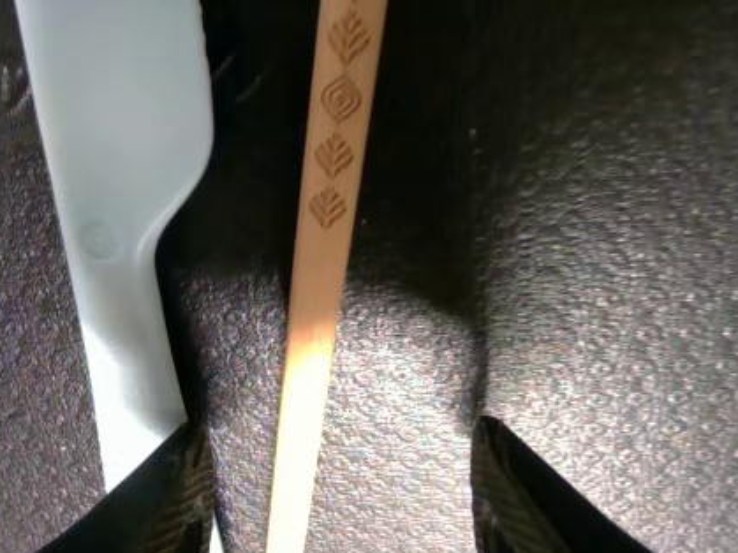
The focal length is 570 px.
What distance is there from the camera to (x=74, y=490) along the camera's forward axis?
114 mm

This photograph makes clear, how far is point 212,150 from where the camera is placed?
79mm

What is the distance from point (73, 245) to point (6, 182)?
14 millimetres

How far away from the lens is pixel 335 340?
94 mm

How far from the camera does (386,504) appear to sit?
0.112m

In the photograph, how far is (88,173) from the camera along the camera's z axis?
76 millimetres

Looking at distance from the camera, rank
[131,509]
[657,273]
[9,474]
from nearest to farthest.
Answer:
[131,509], [657,273], [9,474]

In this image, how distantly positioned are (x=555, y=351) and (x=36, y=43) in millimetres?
86

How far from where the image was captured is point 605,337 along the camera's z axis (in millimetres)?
92

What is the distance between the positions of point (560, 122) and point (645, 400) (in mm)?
51

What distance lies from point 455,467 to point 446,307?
3.5 cm

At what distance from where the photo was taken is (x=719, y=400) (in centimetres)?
9.8

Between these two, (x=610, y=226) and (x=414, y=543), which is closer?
(x=610, y=226)

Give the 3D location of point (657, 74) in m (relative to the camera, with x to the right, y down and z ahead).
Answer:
(0.037, -0.026, 0.073)

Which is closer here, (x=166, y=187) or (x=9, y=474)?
(x=166, y=187)

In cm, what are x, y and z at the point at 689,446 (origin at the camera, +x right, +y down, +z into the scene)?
(5.6, 3.0, 10.3)

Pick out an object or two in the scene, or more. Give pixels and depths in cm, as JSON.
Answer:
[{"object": "stick", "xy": [321, 245], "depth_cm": 8.4}, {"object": "spoon", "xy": [120, 154], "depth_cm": 7.5}]

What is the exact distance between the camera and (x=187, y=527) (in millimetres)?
73
